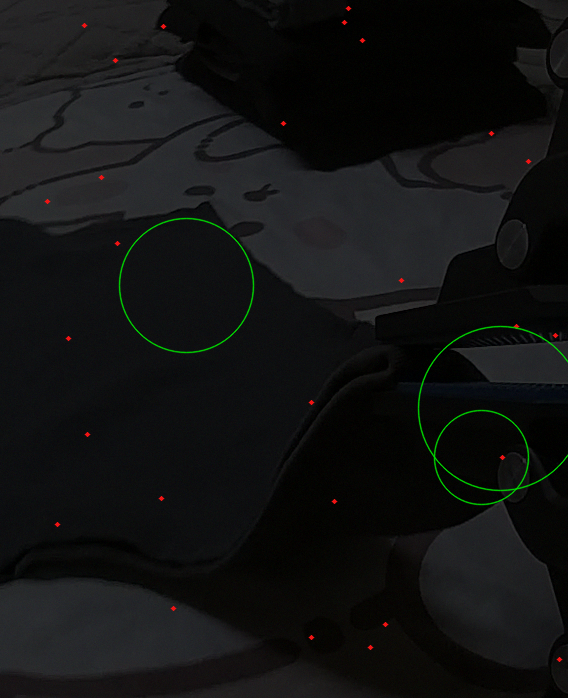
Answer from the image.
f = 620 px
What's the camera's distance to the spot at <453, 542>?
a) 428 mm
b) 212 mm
b)

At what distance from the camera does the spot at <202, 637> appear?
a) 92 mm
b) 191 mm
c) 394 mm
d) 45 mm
b)

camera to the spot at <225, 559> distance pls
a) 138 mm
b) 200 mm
b)

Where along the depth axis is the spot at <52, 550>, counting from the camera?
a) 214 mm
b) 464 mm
a)

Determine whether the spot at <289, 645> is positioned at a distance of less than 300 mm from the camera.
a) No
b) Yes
b)

